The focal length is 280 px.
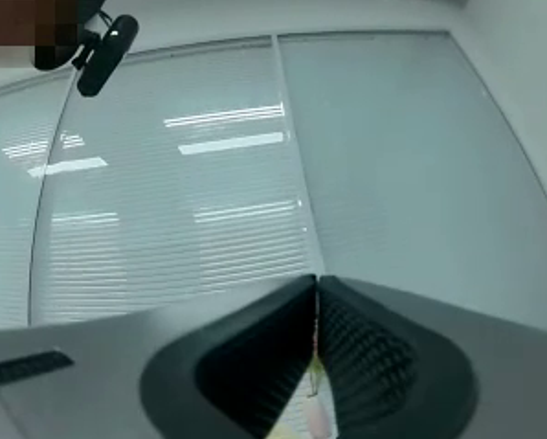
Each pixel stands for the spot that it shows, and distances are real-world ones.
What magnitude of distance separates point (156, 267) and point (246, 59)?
96.9 cm

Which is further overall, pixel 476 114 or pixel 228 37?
pixel 228 37

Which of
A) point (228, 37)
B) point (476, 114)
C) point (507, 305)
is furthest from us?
point (228, 37)

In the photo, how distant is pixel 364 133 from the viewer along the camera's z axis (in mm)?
1043

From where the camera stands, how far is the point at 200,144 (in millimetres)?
1063

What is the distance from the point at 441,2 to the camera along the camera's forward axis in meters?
1.249

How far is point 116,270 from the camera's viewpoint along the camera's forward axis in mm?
951

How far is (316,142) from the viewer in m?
1.043

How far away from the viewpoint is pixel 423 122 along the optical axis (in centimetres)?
104.3

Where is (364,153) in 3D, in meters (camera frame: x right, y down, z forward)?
(0.354, -0.249, 1.022)

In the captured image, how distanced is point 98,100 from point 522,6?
2.227 metres

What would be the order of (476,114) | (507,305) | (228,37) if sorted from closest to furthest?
(507,305)
(476,114)
(228,37)

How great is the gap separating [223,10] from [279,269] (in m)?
1.372

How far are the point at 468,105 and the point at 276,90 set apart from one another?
949 mm

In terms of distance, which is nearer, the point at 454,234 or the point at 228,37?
the point at 454,234

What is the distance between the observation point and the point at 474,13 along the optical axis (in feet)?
3.835

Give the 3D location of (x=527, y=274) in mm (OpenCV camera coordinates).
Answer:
(969, 286, 854)

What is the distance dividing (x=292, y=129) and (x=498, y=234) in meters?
0.931

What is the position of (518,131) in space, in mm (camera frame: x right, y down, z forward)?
(1190, -361, 989)

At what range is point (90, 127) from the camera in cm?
110.5

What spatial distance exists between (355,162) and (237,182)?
17.71 inches

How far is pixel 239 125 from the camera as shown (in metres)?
1.078
